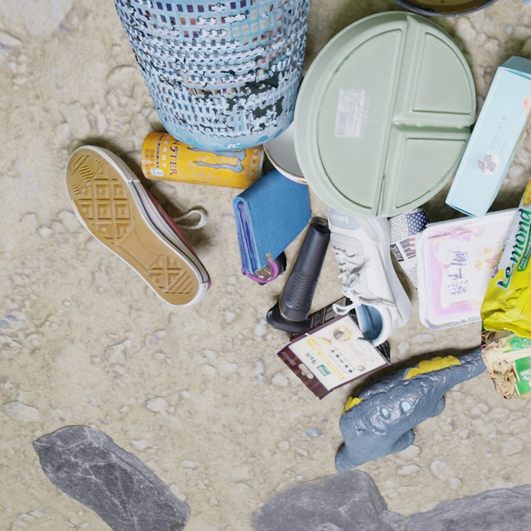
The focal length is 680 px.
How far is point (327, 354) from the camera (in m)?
0.957
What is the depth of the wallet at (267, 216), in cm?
82.0
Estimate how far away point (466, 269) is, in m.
0.821
